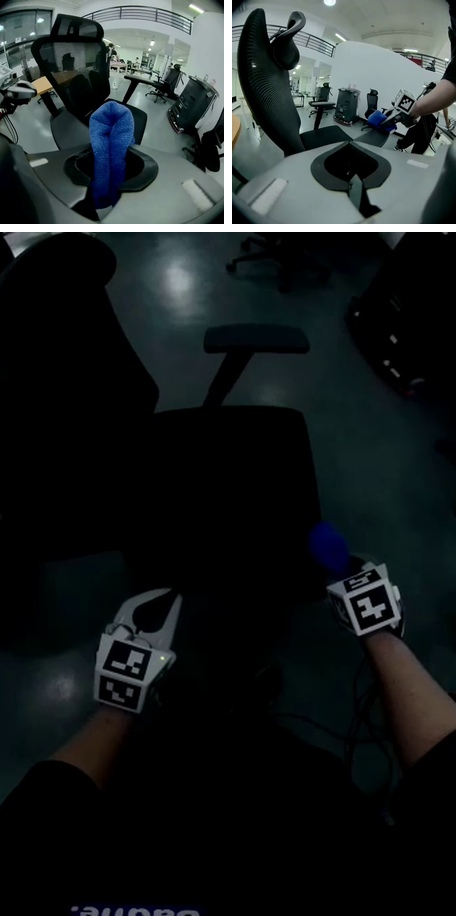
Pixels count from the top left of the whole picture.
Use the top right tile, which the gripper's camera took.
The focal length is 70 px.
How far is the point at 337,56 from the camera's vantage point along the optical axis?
281.1 centimetres

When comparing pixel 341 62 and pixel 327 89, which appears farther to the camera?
pixel 341 62

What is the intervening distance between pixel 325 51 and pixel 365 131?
4340 millimetres

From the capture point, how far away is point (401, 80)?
131.4 cm

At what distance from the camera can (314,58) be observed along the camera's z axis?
246.4 centimetres

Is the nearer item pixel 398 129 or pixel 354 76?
pixel 398 129

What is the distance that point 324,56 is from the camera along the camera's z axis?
2748mm

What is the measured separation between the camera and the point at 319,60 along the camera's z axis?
8.737 feet

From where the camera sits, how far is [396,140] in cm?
138.0

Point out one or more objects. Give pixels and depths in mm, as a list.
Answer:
- cloth (378, 119): 290 mm

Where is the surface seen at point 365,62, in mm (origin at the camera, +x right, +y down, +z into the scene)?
(756, -1780, 1930)

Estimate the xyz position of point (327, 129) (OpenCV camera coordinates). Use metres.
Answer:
(-0.184, 0.194, 0.700)

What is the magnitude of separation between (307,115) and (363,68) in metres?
2.586

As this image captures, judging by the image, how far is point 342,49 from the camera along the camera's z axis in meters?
2.547

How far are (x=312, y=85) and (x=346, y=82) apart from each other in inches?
64.48

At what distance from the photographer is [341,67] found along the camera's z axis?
8.903 feet

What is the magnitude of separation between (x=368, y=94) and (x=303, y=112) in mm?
2419

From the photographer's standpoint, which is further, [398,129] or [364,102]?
[364,102]
